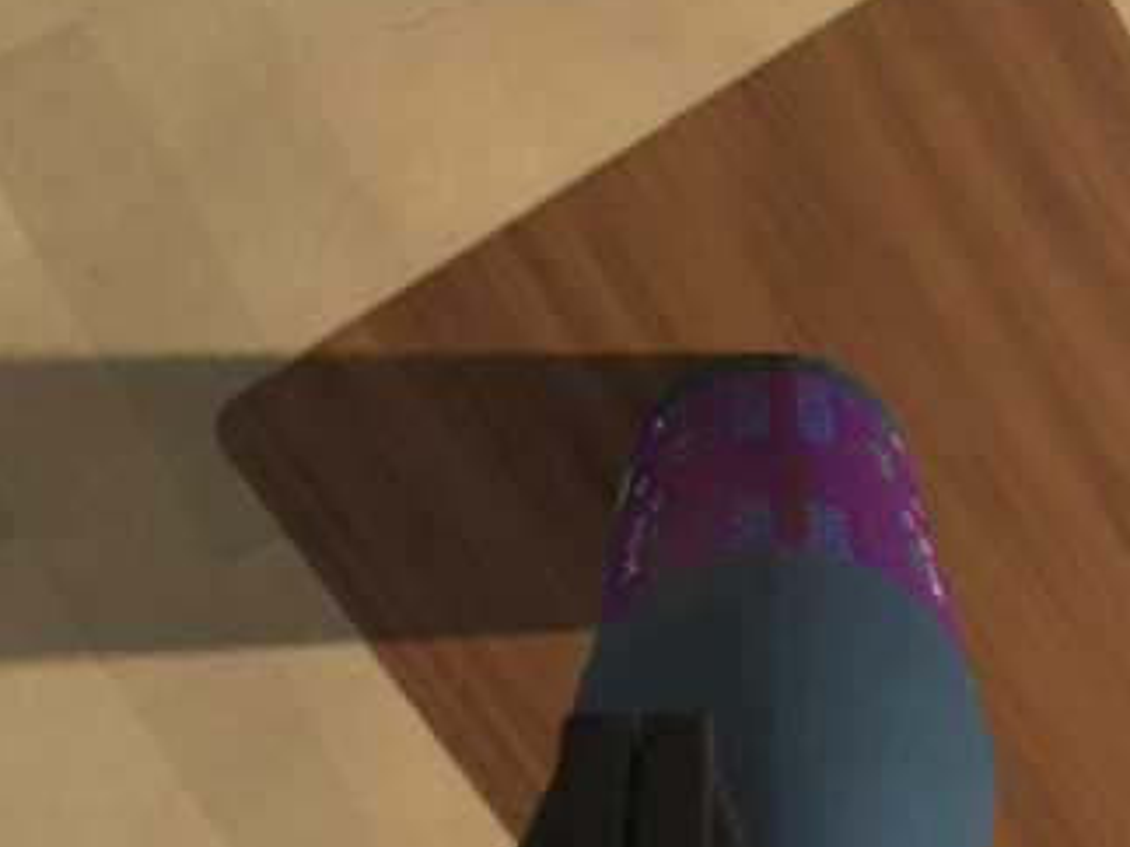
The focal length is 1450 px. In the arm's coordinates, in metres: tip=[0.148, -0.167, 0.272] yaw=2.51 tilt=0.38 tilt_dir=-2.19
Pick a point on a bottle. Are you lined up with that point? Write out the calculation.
Bottle: at (806, 680)
Spot straight below the gripper: (714, 209)
Offset right in the picture: about 0.016 m
Offset up in the picture: about -0.043 m
Picture right, in the arm's axes = (cos(yaw), sin(yaw)) = (cos(2.51), sin(2.51)) = (-0.807, 0.590)
Picture up, in the arm's axes = (-sin(yaw), cos(yaw)) = (-0.590, -0.807)
Move = offset right * picture right + offset up * picture up = 0.016 * (-0.807, 0.590) + (-0.043) * (-0.590, -0.807) = (0.012, 0.044) m
New position = tip + move = (0.148, -0.167) + (0.012, 0.044) = (0.160, -0.123) m
Length of the move = sqrt(0.012^2 + 0.044^2) = 0.046 m
Lined up (within 0.02 m)? 0.046 >= 0.02, so no
